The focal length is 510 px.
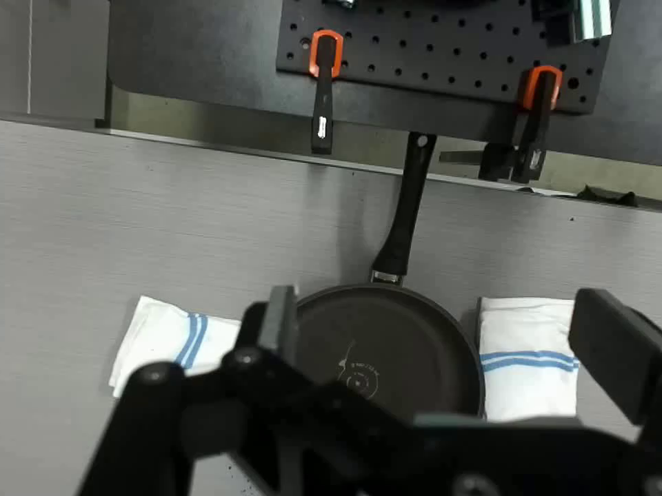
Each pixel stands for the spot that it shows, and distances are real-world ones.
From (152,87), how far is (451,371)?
1.571ft

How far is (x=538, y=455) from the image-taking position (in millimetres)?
90

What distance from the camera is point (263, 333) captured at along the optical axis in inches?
5.06

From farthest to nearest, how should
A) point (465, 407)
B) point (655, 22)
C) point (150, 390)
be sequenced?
point (465, 407) → point (655, 22) → point (150, 390)

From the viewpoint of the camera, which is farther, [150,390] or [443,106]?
[443,106]

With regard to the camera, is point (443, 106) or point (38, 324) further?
point (38, 324)

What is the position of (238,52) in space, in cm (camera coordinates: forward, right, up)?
(51.2, -9.3, 19.7)

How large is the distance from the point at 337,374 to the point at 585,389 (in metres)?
0.326

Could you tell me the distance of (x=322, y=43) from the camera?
476 millimetres

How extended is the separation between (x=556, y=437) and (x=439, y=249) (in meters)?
0.574

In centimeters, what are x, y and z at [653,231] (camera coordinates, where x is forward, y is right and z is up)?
(64.6, 41.5, 2.2)

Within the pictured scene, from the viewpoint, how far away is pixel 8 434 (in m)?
0.716

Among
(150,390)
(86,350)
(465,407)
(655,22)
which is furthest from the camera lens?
(86,350)

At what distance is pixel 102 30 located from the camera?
54.84 inches

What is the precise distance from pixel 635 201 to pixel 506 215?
0.178 meters

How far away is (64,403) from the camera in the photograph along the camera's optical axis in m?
0.706

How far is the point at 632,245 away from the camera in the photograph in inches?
25.63

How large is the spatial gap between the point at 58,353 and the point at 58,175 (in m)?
0.241

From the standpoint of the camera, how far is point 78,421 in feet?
2.336

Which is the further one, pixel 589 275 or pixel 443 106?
pixel 589 275

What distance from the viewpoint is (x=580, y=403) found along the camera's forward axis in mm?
664

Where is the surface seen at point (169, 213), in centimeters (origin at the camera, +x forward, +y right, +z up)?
(65.3, -20.7, 4.5)

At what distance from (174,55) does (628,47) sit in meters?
0.456
